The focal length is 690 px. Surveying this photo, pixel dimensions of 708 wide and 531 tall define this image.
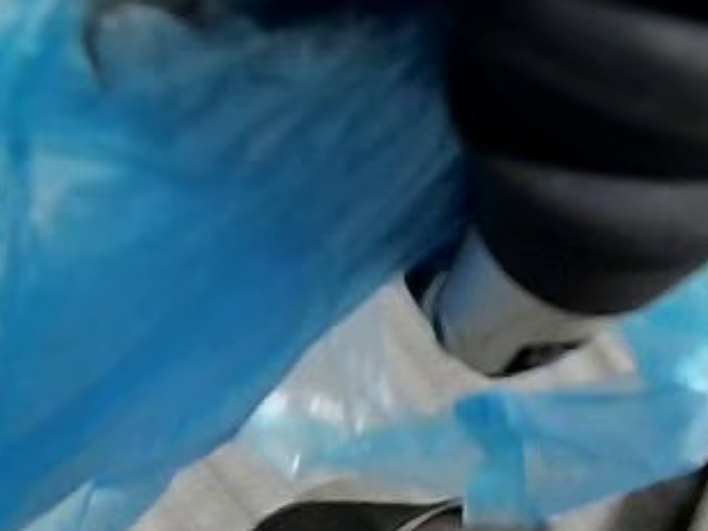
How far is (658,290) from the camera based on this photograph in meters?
0.066

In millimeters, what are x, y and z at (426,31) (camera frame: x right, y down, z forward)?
(7, -22, 67)

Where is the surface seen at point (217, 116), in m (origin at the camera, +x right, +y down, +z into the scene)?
(-0.015, -0.016, 0.077)

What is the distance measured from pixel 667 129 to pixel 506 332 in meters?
0.044

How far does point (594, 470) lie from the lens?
0.115m

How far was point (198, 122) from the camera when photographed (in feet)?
0.256

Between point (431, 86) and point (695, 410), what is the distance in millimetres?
72

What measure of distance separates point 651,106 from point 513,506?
9.4 cm

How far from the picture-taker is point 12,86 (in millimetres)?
77

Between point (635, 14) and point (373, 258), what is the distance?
46 mm

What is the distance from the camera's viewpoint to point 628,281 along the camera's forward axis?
2.45 inches

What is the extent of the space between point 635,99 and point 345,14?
0.107ft

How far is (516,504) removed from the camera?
0.121 metres

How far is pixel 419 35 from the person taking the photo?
0.223 feet

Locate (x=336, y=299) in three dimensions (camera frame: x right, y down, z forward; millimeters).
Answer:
(-2, 4, 86)

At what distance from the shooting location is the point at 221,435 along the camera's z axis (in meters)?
0.120

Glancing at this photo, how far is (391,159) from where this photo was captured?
0.247ft
